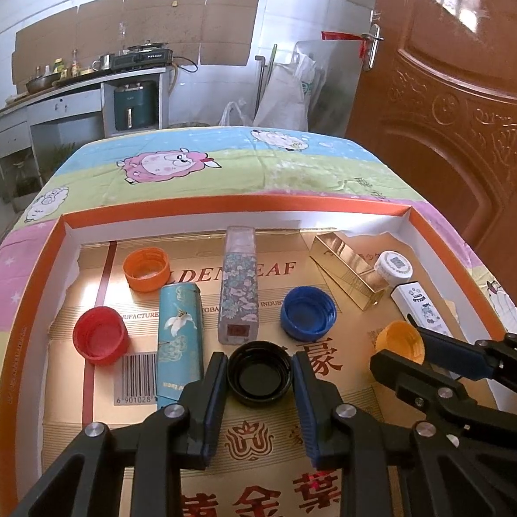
**Question:** If the teal tin located at (180, 335) were pushed to the left in the image, would it end up nearer the photo's centre?
**Answer:** no

**Question:** Which image half, left or right, should the arm drop a lid in so it is on the other side from the orange cap located at (146, 268)?
**Answer:** right

**Question:** Sweeping the blue cap located at (308, 311) closer to the orange cap located at (146, 268): fingers go on which side of the blue cap located at (308, 311), right or left, in the camera view?
**Answer:** right

